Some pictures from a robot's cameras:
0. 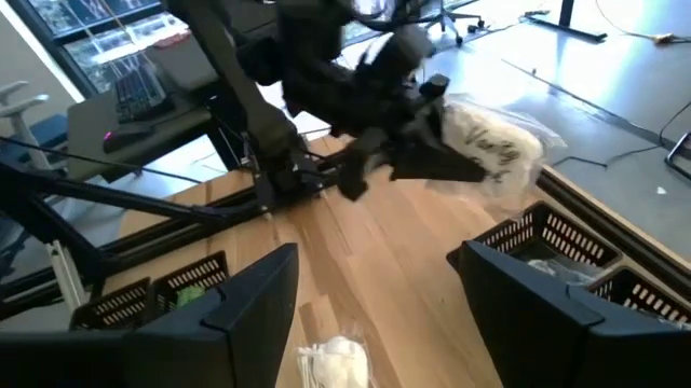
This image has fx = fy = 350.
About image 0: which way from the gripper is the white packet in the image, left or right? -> right
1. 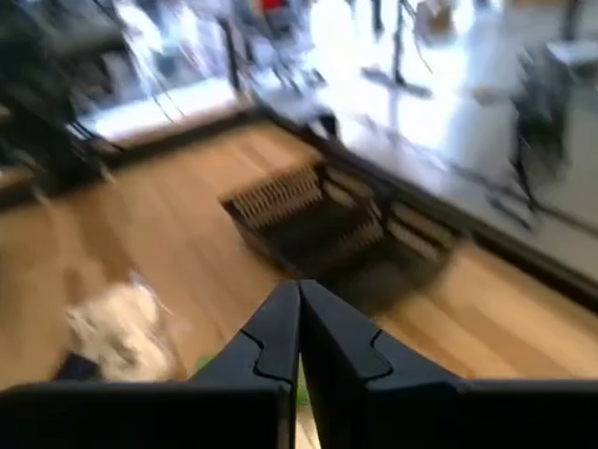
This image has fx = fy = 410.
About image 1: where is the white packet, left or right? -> left
